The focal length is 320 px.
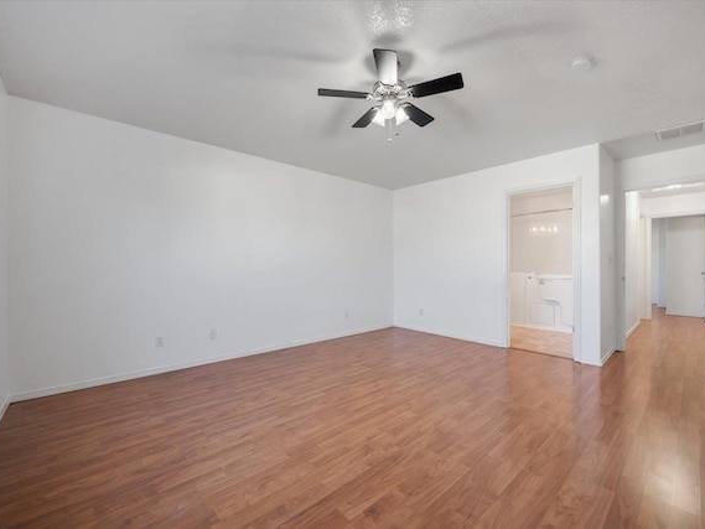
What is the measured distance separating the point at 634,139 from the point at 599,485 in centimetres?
365

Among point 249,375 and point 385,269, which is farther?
point 385,269

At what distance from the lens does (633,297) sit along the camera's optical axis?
5566 mm

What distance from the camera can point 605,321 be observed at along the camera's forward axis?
3.80 m

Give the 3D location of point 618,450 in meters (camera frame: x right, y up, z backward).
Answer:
(1.71, -1.19, -2.00)

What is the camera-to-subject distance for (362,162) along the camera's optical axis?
454cm

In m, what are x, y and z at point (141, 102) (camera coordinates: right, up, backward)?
(-1.86, 1.44, -2.93)

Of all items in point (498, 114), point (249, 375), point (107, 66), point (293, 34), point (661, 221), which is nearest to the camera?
point (293, 34)

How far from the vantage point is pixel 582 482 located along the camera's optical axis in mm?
1711

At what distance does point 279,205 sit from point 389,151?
5.63ft

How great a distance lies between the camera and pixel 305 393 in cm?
303

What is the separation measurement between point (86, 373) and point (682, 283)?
10386mm

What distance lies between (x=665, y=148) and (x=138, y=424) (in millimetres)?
6126

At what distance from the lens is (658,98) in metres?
2.59

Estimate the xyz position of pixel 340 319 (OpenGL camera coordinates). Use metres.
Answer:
(-0.19, -0.90, -5.34)

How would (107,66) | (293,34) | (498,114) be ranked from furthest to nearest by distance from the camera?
(498,114) → (107,66) → (293,34)

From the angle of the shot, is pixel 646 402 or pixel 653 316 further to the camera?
pixel 653 316

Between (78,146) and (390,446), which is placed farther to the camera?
(78,146)

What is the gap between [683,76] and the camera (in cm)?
228

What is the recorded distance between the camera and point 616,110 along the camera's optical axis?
2.83 metres

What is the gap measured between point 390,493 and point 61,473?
1.90 metres

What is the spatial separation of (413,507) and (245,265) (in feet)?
11.2

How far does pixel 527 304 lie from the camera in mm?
6003
